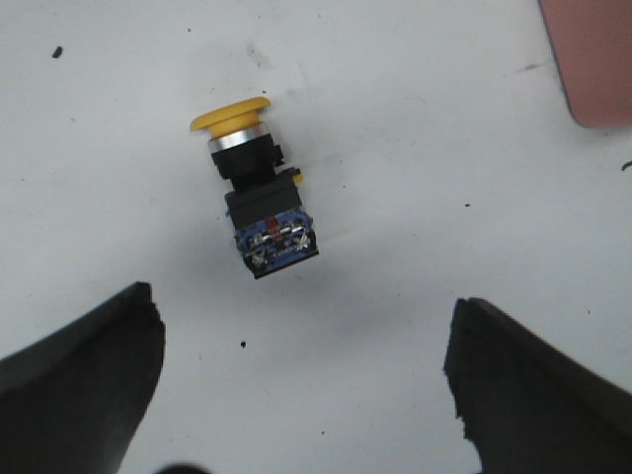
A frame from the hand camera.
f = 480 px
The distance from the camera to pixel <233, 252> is 24.7 centimeters.
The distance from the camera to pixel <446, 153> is 26.1 centimeters.
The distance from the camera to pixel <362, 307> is 25.9 centimeters.
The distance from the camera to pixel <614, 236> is 28.1 centimeters.
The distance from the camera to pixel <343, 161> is 25.3 centimeters.
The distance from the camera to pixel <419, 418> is 26.8 centimeters.
